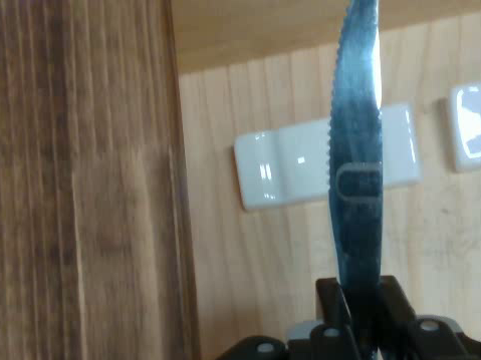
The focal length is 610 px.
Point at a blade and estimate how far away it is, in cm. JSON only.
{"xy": [355, 120], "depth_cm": 16.7}
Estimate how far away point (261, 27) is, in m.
0.34
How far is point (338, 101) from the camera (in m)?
0.17
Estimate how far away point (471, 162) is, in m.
0.33
